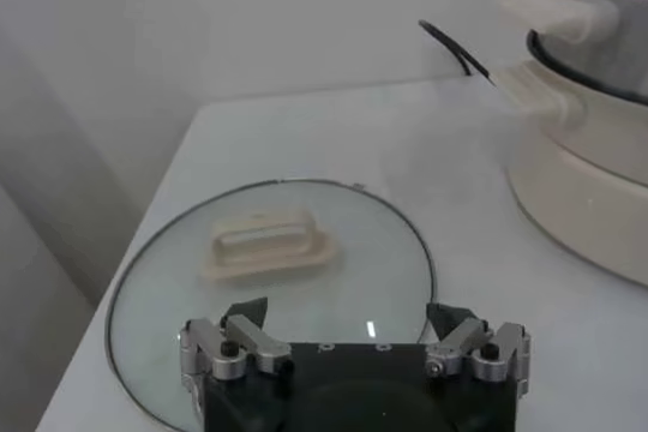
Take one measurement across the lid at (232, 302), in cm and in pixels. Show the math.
Real size ≈ 28.8 cm
Edge pixels: (109, 353), (414, 228)
Size in pixels = sqrt((414 - 109)^2 + (353 - 228)^2) = 330 px
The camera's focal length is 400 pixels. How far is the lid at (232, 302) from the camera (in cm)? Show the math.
Distance = focal length * real size / size in pixels = 400 * 28.8 / 330 = 34.9 cm
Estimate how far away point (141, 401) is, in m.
0.273
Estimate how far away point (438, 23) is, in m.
0.611
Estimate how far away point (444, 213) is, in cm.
41.5
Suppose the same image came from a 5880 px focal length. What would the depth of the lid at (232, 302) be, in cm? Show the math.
Distance = focal length * real size / size in pixels = 5880 * 28.8 / 330 = 513.2 cm
